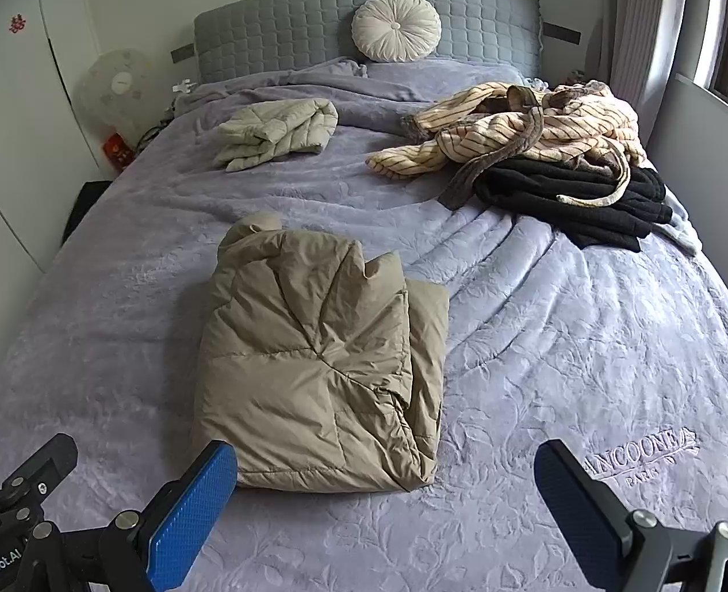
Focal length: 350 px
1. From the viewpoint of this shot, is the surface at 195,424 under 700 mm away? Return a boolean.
True
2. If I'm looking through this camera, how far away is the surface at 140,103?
I'd say 1441 mm.
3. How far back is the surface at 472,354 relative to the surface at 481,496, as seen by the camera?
I'd say 116 mm.
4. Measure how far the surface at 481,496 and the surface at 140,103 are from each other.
Best guess: 2194 mm.
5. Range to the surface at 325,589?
Looks like 239 mm.
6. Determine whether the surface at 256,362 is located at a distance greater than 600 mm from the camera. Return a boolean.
False
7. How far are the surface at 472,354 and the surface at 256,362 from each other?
My estimate is 250 mm.
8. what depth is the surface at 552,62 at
Somewhere near 1364 mm.
